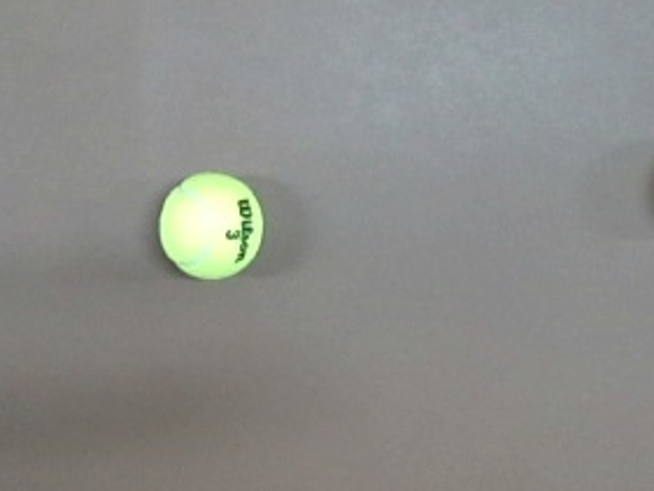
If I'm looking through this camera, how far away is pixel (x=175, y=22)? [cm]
About 60.4 cm from the camera.
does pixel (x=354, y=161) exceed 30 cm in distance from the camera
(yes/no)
yes
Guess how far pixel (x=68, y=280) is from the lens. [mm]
That's 620 mm.
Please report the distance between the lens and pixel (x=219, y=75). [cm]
Approximately 61.0 cm.
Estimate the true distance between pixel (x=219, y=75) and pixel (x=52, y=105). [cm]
Straight line: 11.5 cm.
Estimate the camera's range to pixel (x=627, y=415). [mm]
647 mm, roughly.
